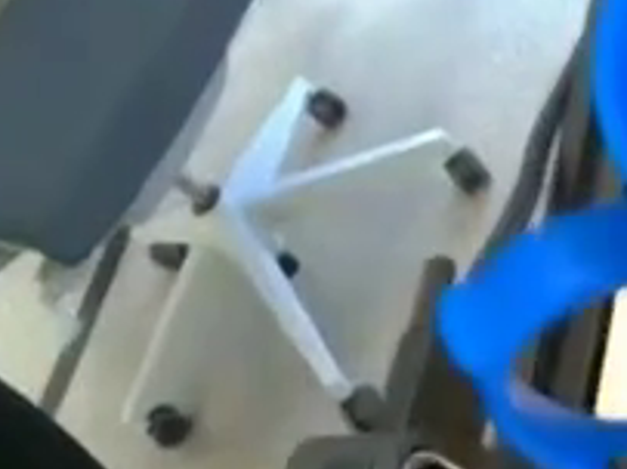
1. Report the depth value at pixel [174, 303]. Report lengths in feet. Digits only.
5.5
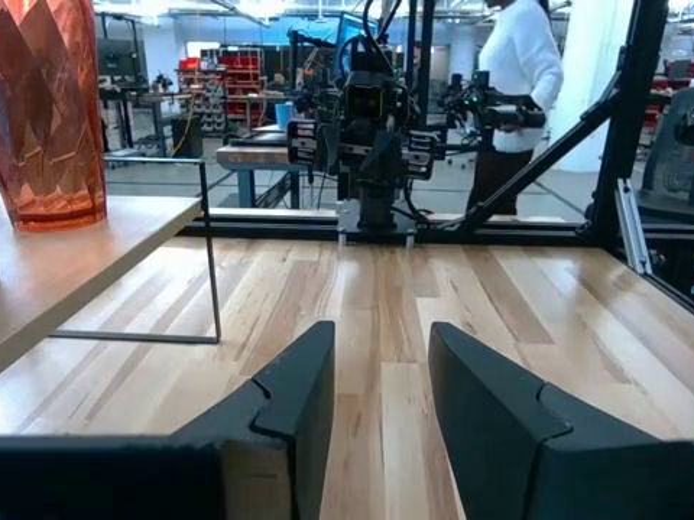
2. Report the depth value at pixel [600, 382]. Report lengths in feet. Digits only.
1.3
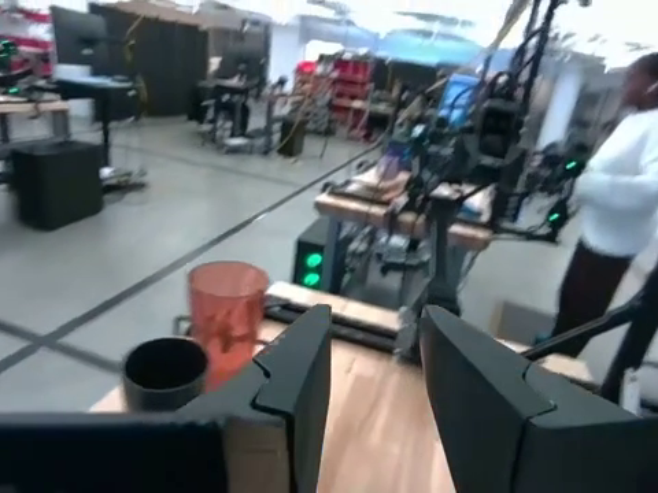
3. Report the depth value at pixel [74, 406]. Report lengths in feet. Digits only.
6.1
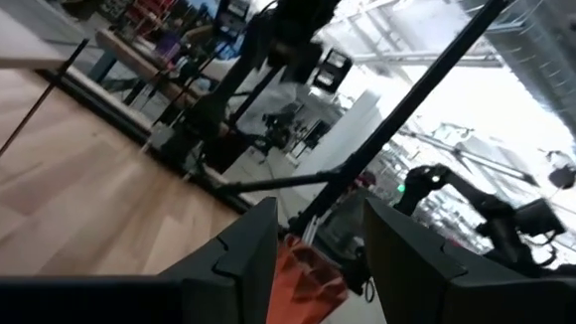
4. Report the depth value at pixel [429, 39]. Report lengths in feet. Digits only.
12.0
